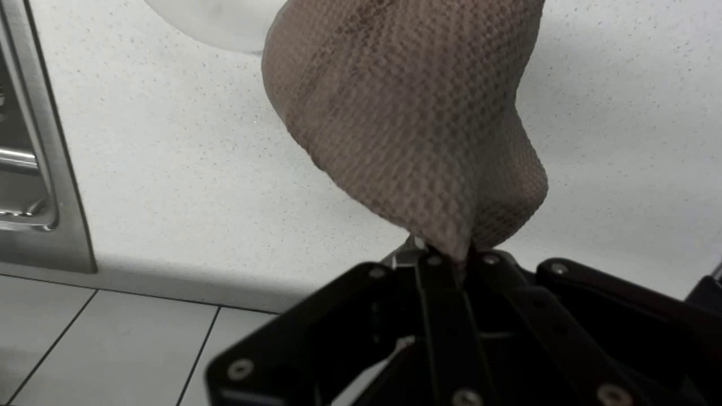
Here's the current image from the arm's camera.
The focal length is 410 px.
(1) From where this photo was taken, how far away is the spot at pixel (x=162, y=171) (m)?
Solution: 0.557
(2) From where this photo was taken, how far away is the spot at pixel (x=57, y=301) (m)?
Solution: 0.657
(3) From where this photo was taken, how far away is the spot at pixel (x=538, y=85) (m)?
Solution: 0.473
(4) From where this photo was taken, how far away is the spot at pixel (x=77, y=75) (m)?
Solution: 0.488
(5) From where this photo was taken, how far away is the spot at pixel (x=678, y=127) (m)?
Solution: 0.494
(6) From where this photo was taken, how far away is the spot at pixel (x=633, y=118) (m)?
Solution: 0.490
